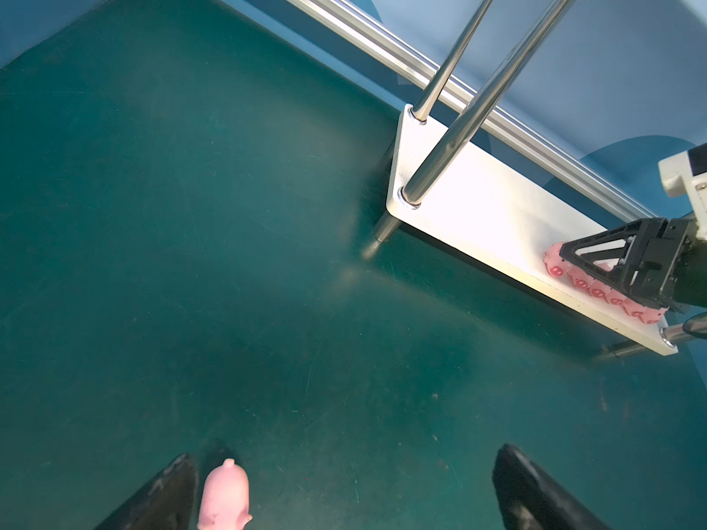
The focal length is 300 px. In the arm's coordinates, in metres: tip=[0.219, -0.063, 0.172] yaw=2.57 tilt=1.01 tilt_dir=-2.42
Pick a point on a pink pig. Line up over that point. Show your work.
Pink pig: at (224, 510)
Going straight down, the gripper lands at: (253, 461)
Offset right in the picture ≈ -0.019 m
Offset up in the picture ≈ -0.026 m
Picture right, in the arm's axes = (cos(yaw), sin(yaw)) = (cos(2.57), sin(2.57)) = (-0.841, 0.541)
Picture up, in the arm's axes = (-sin(yaw), cos(yaw)) = (-0.541, -0.841)
Move = offset right × picture right + offset up × picture up = -0.019 × (-0.841, 0.541) + (-0.026) × (-0.541, -0.841) = (0.030, 0.012) m
Target = tip + move = (0.219, -0.063) + (0.030, 0.012) = (0.249, -0.051) m
Length of the move = √(0.030² + 0.012²) = 0.032 m
Lined up already (within 0.02 m)? 0.032 ≥ 0.02, so no
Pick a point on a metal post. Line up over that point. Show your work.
Metal post: at (462, 129)
Going straight down, the gripper lands at: (253, 461)
Offset right in the picture ≈ 0.118 m
Offset up in the picture ≈ 0.229 m
Picture right, in the arm's axes = (cos(yaw), sin(yaw)) = (cos(2.57), sin(2.57)) = (-0.841, 0.541)
Picture up, in the arm's axes = (-sin(yaw), cos(yaw)) = (-0.541, -0.841)
Move = offset right × picture right + offset up × picture up = 0.118 × (-0.841, 0.541) + 0.229 × (-0.541, -0.841) = (-0.223, -0.129) m
Target = tip + move = (0.219, -0.063) + (-0.223, -0.129) = (-0.004, -0.192) m
Length of the move = √((-0.223)² + (-0.129)²) = 0.258 m
Lined up already (within 0.02 m)? 0.258 ≥ 0.02, so no
